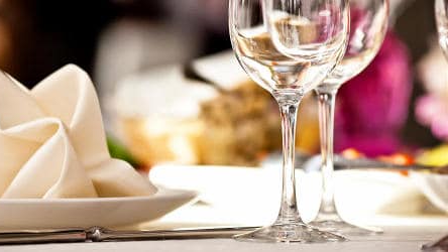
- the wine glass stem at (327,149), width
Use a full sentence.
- The wine glass stem at (327,149) is approximately 9 millimeters in width.
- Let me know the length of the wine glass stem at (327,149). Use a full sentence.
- The object referred to as the wine glass stem at (327,149) is roughly 92 millimeters long.
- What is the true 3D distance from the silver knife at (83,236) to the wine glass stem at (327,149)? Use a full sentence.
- Measured point to point, the silver knife at (83,236) and the wine glass stem at (327,149) are 269 millimeters apart.
